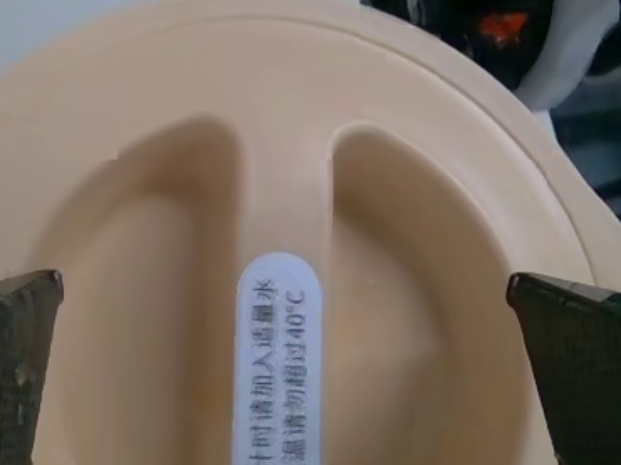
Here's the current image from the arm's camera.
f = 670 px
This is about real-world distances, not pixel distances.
[request] Determine the distance from pixel (260, 64) to pixel (593, 44). Answer in a sentence.
[reply] The distance separating pixel (260, 64) and pixel (593, 44) is roughly 106 mm.
[request] Tell me if pixel (544, 289) is farther away than pixel (593, 44). True or false?
[reply] false
[request] What's the distance to pixel (150, 96) from the camera position? Answer in a sentence.
[reply] Along the camera's viewing axis, pixel (150, 96) is 109 mm out.
[request] How far does the camera sit from pixel (31, 403)? Answer in a sentence.
[reply] From the look of it, pixel (31, 403) is 84 mm from the camera.
[request] Please tell me the depth of pixel (474, 351) as seen from the camera. Answer in a sentence.
[reply] The camera sees pixel (474, 351) at a depth of 118 mm.
[request] For this image, determine the depth of pixel (365, 232). Answer in a sentence.
[reply] The picture puts pixel (365, 232) at a depth of 125 mm.
[request] Find out if pixel (260, 64) is farther than 80 mm from the camera
True or false?
[reply] true
